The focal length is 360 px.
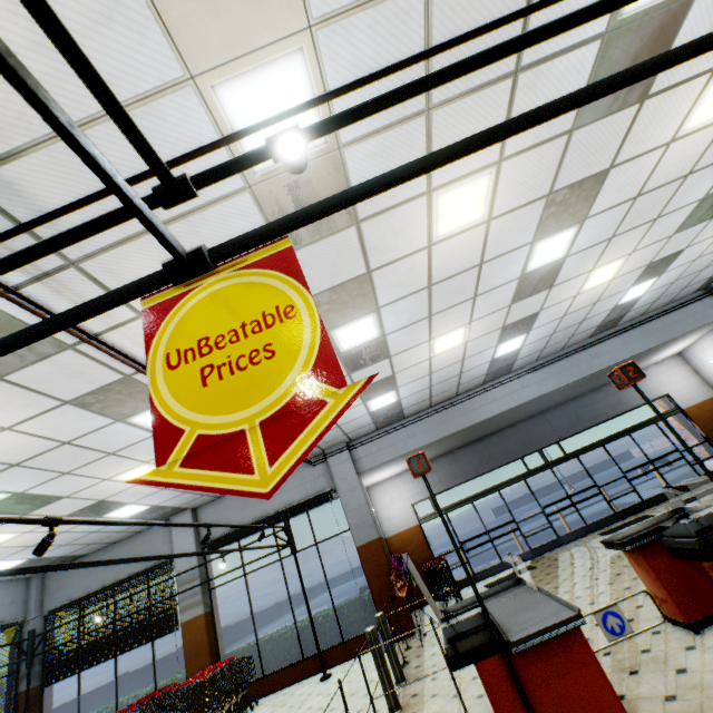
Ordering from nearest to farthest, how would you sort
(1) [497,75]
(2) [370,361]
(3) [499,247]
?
(1) [497,75], (3) [499,247], (2) [370,361]

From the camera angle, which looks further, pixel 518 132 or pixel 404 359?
pixel 404 359

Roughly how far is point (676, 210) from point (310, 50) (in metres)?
7.20

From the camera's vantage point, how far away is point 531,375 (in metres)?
10.9

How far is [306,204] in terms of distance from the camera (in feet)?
11.9

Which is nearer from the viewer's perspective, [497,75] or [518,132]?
[518,132]

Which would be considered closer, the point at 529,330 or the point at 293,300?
the point at 293,300

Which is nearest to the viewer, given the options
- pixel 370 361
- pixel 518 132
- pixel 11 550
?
pixel 518 132

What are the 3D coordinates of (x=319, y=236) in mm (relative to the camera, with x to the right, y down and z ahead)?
(-420, -1349, 4016)

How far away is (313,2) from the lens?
2.38 meters

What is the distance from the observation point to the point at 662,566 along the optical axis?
13.3 ft

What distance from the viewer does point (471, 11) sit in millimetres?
2742

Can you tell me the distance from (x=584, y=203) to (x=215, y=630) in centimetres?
1278

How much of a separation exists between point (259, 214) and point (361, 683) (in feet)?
27.3

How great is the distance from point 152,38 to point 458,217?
11.4 feet

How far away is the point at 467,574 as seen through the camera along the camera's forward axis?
305cm

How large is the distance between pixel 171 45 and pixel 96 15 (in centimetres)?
39

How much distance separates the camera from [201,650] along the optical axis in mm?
9195

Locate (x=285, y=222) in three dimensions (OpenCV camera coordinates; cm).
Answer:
(-24, -46, 123)

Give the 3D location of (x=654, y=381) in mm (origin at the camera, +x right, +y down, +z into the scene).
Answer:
(10867, 914, 13000)

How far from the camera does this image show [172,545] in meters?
10.7

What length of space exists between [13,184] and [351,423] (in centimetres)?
812

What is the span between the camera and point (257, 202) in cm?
341
